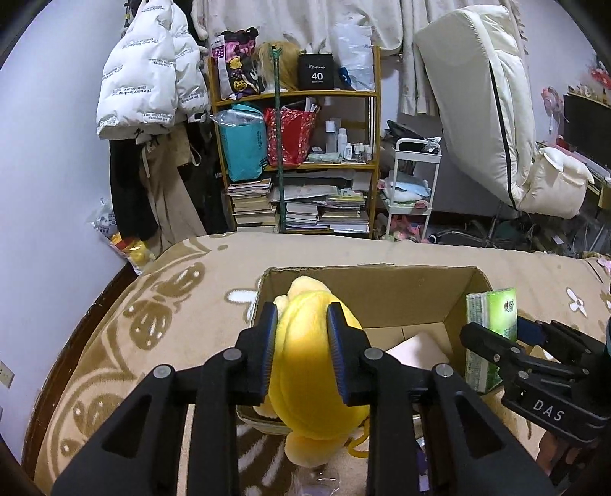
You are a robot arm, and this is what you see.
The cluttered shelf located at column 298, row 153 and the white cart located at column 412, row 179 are 0.528 meters apart.
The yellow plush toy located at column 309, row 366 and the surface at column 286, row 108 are 0.962 meters apart.
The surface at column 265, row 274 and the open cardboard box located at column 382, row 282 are 0.121 meters apart.
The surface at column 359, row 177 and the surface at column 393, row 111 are 0.439 meters apart.
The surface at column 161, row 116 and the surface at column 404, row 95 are 1.055 meters apart.
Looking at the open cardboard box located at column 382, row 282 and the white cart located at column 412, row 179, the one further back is the white cart.
